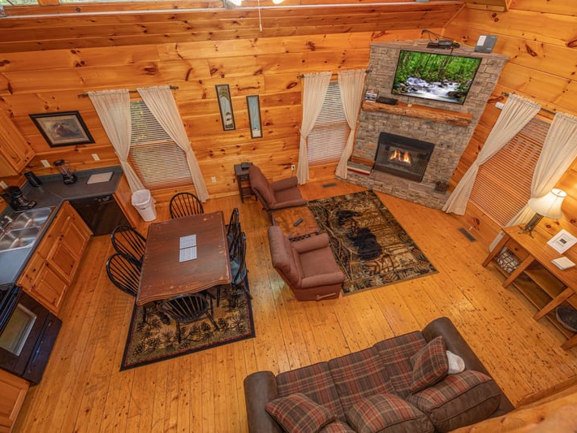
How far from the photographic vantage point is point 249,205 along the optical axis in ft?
17.7

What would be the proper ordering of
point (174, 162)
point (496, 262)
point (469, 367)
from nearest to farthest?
point (469, 367) → point (496, 262) → point (174, 162)

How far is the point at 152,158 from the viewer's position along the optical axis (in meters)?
4.88

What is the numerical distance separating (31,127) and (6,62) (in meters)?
0.87

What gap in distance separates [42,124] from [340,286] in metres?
5.03

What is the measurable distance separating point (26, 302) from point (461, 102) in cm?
646

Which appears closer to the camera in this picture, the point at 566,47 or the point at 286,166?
the point at 566,47

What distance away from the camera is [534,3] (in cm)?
309

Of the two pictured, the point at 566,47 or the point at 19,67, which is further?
the point at 19,67

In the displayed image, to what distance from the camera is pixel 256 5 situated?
11.0 ft

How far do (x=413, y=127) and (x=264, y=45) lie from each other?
291 cm

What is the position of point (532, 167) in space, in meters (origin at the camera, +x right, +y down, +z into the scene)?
(3.34, -0.67, 3.44)

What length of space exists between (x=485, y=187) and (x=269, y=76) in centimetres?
408

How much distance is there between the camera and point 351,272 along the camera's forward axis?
400cm

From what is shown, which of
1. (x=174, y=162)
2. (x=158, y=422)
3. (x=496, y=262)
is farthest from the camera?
(x=174, y=162)

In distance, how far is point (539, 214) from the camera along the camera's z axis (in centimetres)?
314

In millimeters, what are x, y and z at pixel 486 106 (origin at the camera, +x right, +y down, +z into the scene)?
(3080, -1715, 3934)

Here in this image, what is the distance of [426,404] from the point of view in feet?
6.56

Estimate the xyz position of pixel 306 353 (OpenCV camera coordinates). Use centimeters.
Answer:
(22, 167, 317)

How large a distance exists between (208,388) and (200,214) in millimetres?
2168

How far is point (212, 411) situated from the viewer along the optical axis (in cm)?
279

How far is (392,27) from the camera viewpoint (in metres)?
4.22
